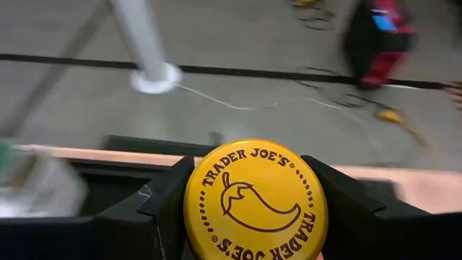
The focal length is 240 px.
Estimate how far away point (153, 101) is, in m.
1.478
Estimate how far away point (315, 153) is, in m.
1.261
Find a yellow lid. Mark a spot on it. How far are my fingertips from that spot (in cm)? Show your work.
Where the fingertips would meet: pixel (252, 168), depth: about 10.9 cm
Yellow lid: pixel (255, 209), depth: about 7.5 cm
Ahead = object depth - fingertip depth = 7.5 - 10.9 = -3.4 cm
Right of the fingertips: about -0.2 cm
Down from the fingertips: about 0.7 cm
Total distance = sqrt(ahead^2 + right^2 + down^2) = sqrt((-3.4)^2 + (-0.2)^2 + 0.7^2) = 3.5 cm
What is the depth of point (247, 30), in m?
1.872
